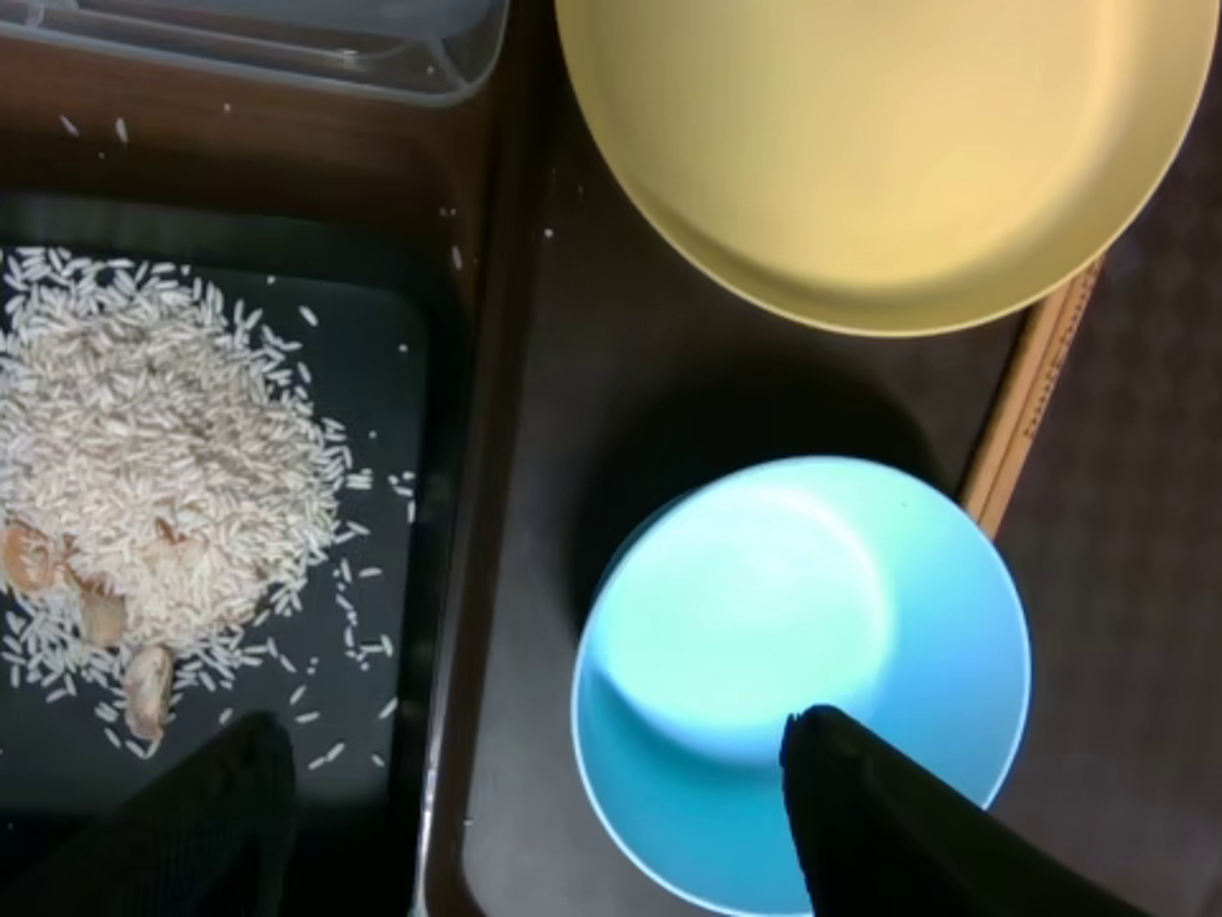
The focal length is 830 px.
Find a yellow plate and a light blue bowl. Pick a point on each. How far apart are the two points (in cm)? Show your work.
Yellow plate: pixel (887, 154), depth ~ 23.9 cm
Light blue bowl: pixel (808, 589), depth ~ 24.9 cm
Offset across the image ~ 13.0 cm
Depth offset = 24.9 - 23.9 = 1.0 cm
Total distance = sqrt(offset across the image**2 + depth offset**2) = sqrt(13.0**2 + 1.0**2) = 13.0 cm
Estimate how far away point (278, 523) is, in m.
0.23
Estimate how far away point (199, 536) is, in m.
0.22
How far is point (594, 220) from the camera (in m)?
0.23
